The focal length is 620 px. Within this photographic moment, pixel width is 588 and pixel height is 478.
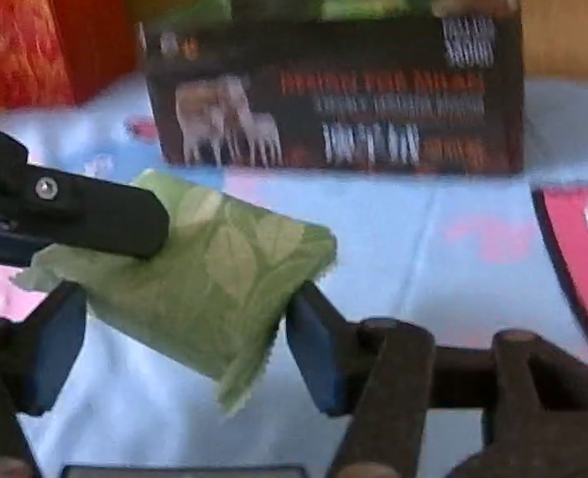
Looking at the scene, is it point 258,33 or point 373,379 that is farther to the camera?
point 258,33

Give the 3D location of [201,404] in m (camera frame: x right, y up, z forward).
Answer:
(-0.029, -0.056, 0.205)

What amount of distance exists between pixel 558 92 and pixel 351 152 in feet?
0.564

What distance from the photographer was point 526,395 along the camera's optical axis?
7.8 centimetres

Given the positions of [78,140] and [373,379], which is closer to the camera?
[373,379]

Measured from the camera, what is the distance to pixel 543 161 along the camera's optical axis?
12.15 inches

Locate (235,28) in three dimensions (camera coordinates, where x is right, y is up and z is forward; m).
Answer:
(-0.028, 0.105, 0.300)

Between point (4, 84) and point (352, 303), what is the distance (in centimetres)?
39.8

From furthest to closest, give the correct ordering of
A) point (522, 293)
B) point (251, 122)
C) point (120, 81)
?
point (120, 81) > point (251, 122) > point (522, 293)

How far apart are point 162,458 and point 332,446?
0.173 ft

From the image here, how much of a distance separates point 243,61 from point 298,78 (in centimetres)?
3.0

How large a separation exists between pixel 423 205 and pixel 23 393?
9.10 inches

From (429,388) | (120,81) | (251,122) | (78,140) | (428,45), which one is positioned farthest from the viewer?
(120,81)

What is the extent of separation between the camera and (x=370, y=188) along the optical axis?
309 millimetres

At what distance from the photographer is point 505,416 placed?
7.5 cm

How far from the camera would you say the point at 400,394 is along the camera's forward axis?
0.257ft

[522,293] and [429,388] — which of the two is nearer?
[429,388]

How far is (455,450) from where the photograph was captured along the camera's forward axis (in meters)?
0.164

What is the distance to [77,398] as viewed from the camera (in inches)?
8.32

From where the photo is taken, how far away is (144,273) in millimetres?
152

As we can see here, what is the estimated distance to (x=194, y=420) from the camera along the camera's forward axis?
19.9 centimetres

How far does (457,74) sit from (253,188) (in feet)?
0.392

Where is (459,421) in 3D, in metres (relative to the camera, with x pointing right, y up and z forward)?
(0.049, -0.053, 0.172)
